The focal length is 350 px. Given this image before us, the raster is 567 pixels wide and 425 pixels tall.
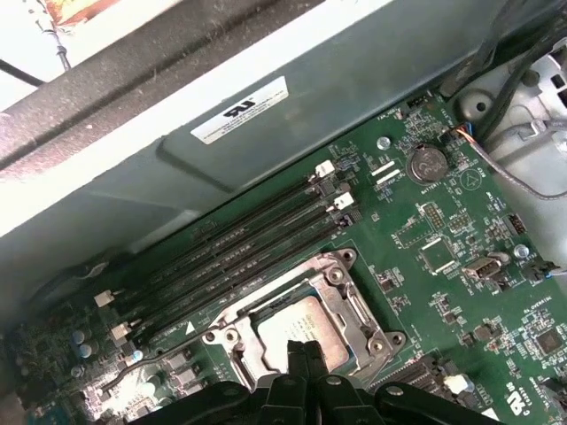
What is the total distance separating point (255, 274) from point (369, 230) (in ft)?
0.235

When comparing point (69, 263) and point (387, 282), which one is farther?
point (387, 282)

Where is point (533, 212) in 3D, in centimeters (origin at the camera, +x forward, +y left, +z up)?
(21.5, -15.5, 0.2)

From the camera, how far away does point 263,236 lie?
0.206m

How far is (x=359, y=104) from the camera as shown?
0.569 feet

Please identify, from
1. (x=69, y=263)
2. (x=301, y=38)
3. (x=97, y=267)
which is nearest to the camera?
(x=301, y=38)

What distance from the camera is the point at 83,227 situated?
0.135 metres

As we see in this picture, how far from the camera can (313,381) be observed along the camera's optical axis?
4.47 inches

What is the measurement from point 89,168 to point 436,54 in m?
0.160

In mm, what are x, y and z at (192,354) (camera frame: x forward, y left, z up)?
(207, 54, -82)

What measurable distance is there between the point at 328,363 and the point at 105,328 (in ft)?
0.440

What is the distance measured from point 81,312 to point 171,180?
140 millimetres

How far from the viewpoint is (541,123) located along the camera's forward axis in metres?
0.212

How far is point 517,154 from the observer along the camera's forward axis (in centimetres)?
21.8

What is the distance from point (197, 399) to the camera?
98 millimetres

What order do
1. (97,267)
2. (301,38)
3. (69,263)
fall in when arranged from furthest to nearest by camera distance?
(97,267), (69,263), (301,38)

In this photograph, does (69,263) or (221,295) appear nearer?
(69,263)

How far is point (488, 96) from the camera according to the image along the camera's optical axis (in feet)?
0.722

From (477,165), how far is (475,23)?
8.3 cm

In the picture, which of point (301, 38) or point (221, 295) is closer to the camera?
point (301, 38)

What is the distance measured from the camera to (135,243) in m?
0.197

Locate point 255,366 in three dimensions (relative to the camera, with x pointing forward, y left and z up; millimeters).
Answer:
(198, 16, -85)

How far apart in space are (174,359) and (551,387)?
8.38 inches
